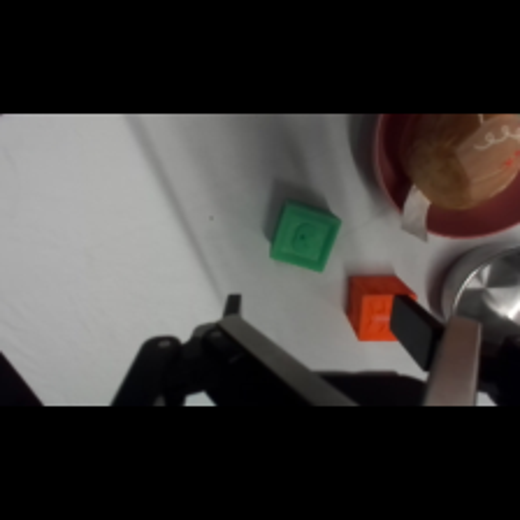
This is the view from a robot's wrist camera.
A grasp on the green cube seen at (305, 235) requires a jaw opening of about 6 centimeters.
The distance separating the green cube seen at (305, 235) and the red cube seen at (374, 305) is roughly 10 centimeters.
